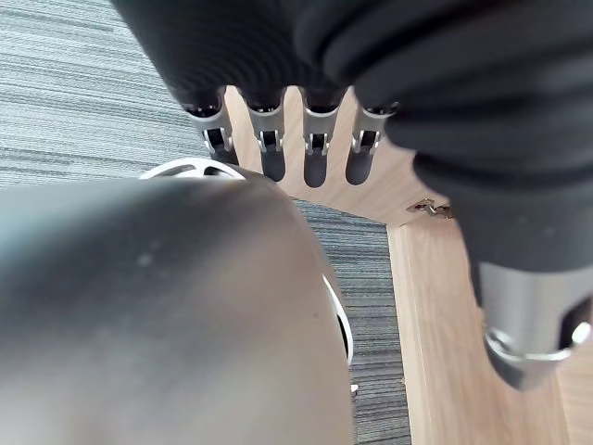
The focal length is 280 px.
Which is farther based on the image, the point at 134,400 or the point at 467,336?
the point at 467,336

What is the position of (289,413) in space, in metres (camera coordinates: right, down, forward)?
(-0.003, 0.037, 0.057)

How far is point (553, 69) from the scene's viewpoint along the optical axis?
0.03m

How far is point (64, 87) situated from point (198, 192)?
2.438 feet

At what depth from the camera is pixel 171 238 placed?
2.40 inches

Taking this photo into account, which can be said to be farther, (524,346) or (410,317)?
(410,317)

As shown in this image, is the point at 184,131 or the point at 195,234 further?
the point at 184,131

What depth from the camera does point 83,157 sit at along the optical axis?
1.801ft

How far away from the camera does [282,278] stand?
7.4cm

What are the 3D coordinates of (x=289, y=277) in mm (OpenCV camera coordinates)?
(-4, 13, 76)

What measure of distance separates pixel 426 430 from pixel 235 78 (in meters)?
0.68

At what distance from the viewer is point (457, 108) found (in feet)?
0.14

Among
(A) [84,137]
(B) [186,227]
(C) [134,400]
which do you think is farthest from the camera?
(A) [84,137]

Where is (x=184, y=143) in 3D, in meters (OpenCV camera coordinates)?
(-0.263, -0.191, 0.620)

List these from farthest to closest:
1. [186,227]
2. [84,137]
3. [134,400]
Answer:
[84,137] > [186,227] > [134,400]

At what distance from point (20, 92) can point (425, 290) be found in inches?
36.11

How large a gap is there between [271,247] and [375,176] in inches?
16.53

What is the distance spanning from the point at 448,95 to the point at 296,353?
0.06m

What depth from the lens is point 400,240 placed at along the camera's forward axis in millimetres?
648

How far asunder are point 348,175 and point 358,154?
38 millimetres

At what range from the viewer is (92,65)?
0.61 meters

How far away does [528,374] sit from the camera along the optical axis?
0.204 feet

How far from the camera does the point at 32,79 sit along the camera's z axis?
0.56 m
